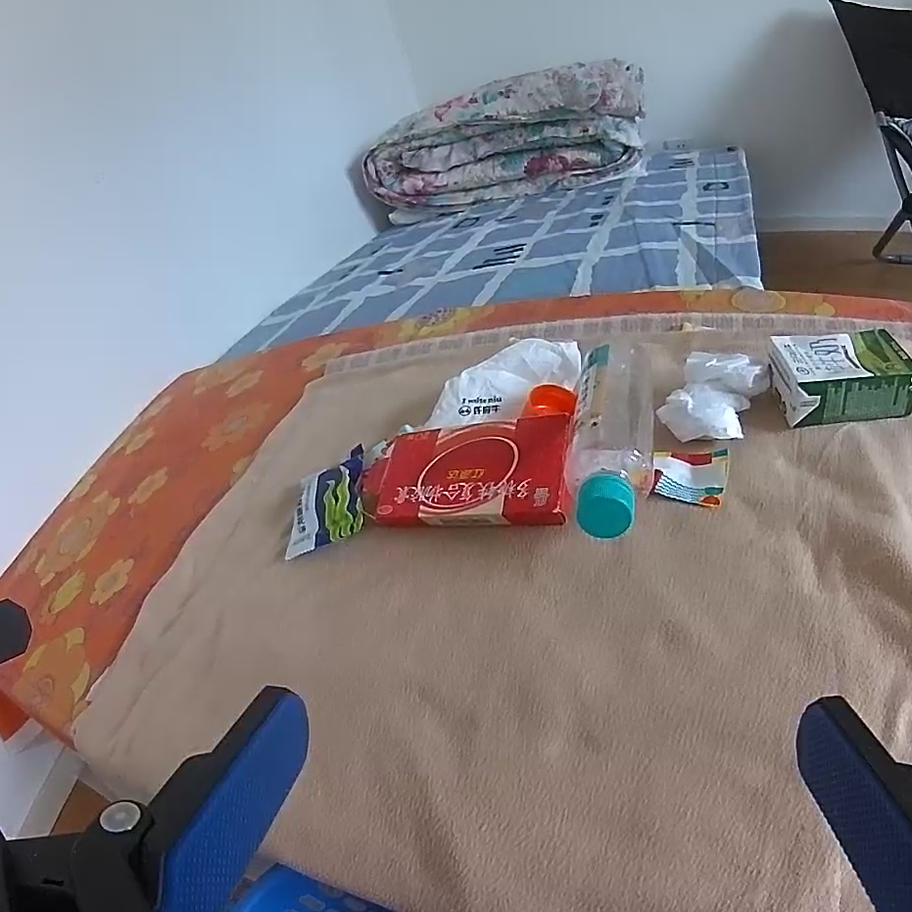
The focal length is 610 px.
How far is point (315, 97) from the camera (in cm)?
121.3
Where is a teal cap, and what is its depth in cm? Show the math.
Position in the image: (604, 504)
Opposite edges: (605, 471), (605, 539)
Apparent size = 539 - 471 = 68 px
True size ≈ 3.7 cm
Distance from the camera = focal length * true size / apparent size = 610 * 3.7 / 68 = 33.2 cm
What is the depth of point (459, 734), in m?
0.296
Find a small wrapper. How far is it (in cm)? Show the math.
Position in the image: (690, 475)
Opposite edges: (651, 478), (727, 478)
Apparent size = 727 - 651 = 76 px
True size ≈ 5.0 cm
Distance from the camera = focal length * true size / apparent size = 610 * 5.0 / 76 = 40.1 cm
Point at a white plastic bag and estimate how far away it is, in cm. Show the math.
Position in the image: (506, 377)
Opposite edges: (427, 421), (579, 349)
Apparent size = sqrt((579 - 427)^2 + (421 - 349)^2) = 168 px
True size ≈ 13.8 cm
Distance from the camera = focal length * true size / apparent size = 610 * 13.8 / 168 = 50.1 cm
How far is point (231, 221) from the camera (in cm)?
104.7
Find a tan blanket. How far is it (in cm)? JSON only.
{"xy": [592, 671], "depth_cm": 30.7}
